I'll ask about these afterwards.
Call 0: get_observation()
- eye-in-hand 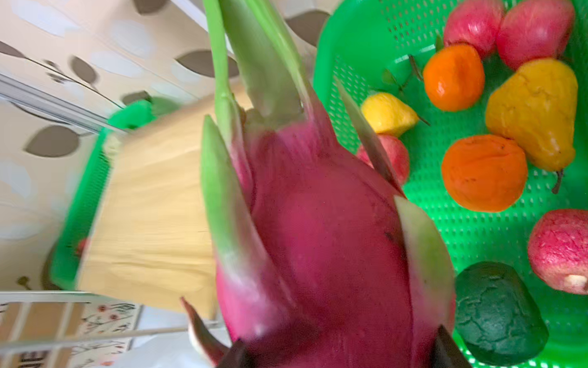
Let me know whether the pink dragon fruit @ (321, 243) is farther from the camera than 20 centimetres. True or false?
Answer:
False.
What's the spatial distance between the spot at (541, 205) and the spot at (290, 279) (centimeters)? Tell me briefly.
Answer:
Approximately 25.3 centimetres.
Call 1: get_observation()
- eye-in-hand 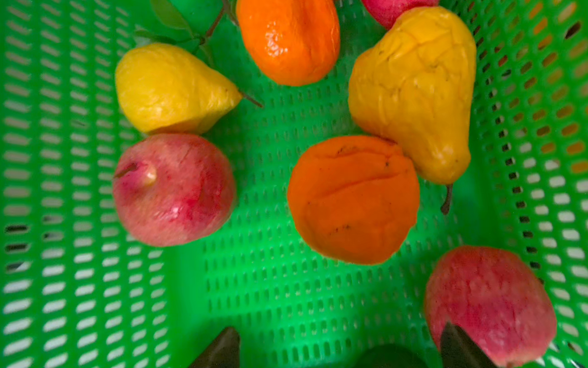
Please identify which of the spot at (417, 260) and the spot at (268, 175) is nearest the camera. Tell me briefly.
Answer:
Going with the spot at (417, 260).
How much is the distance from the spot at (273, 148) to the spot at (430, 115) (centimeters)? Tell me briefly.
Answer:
Looks like 10.5 centimetres.
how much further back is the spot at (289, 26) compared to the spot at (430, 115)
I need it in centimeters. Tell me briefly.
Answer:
Close to 2.2 centimetres.
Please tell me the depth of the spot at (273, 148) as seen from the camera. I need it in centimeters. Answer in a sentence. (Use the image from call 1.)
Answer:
It's about 19.5 centimetres away.
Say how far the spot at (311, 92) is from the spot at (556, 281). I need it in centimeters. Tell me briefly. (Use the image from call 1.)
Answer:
Roughly 16.9 centimetres.
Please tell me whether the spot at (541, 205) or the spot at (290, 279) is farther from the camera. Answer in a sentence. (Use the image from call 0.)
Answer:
That would be the spot at (541, 205).
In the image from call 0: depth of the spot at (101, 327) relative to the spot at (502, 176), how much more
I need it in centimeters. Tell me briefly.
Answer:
Roughly 39.9 centimetres farther from the camera.
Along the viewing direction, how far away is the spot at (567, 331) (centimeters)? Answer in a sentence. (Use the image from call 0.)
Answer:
The depth is 18.0 centimetres.
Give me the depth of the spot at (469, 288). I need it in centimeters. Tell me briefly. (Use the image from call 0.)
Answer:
Maybe 18.5 centimetres.
